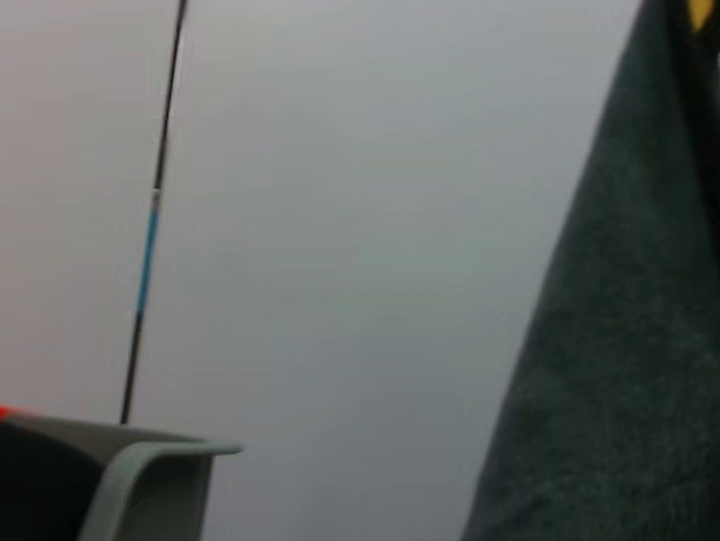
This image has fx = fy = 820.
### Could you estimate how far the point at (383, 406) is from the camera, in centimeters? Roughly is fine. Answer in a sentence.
The z-distance from the camera to the point at (383, 406) is 47 centimeters.

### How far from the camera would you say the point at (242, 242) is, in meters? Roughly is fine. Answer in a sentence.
The camera is separated from the point at (242, 242) by 0.45 meters.

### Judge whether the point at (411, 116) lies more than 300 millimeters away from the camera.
Yes

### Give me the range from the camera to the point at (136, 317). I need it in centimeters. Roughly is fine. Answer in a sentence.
Measured from the camera, the point at (136, 317) is 43 centimeters away.

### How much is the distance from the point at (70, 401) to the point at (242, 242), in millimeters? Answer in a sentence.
From the point at (70, 401) to the point at (242, 242) it is 122 millimeters.

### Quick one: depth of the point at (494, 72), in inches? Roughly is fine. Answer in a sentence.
The estimated depth of the point at (494, 72) from the camera is 20 inches.

